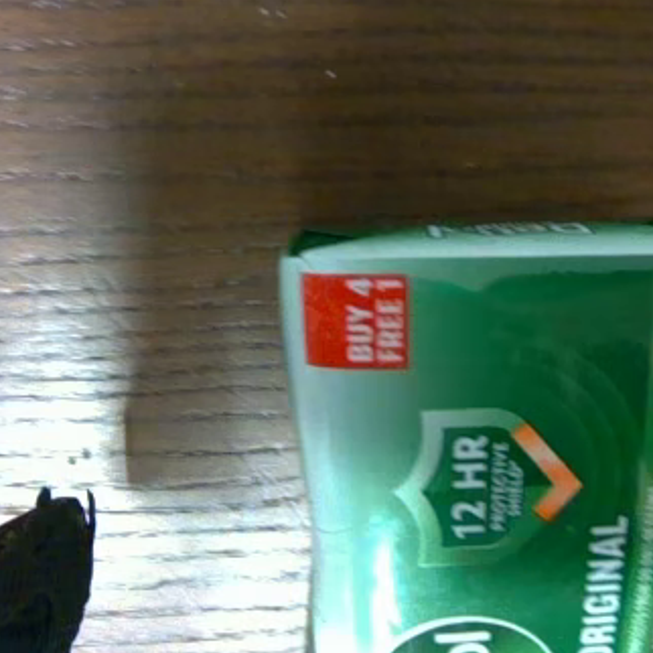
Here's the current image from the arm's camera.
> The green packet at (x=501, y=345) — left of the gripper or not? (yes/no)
No.
